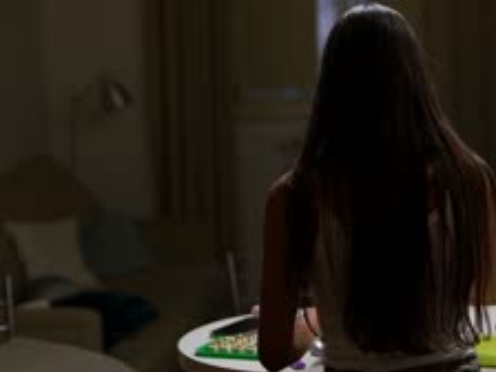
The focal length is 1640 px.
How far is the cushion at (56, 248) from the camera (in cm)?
637.1
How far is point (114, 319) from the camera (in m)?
5.762
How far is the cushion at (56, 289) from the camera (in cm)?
588.1
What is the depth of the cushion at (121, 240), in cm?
671.9
